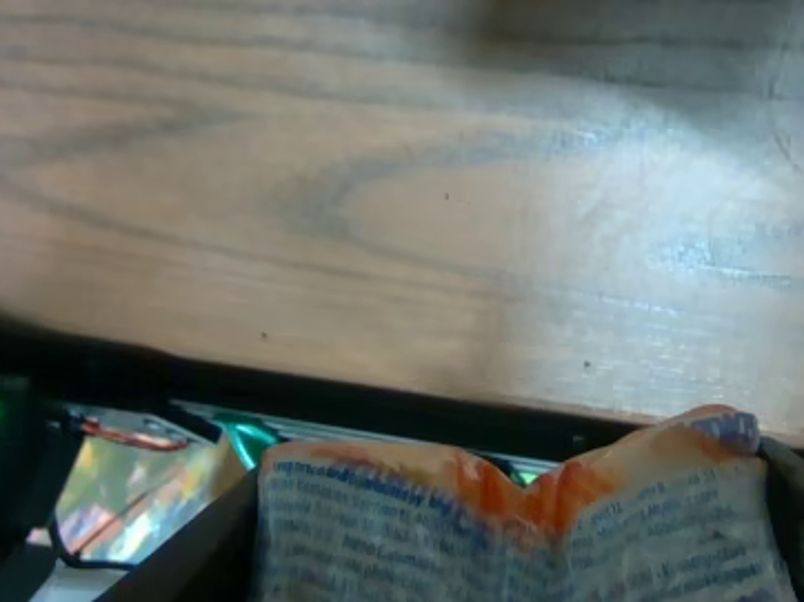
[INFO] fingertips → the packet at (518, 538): 1.3 centimetres.
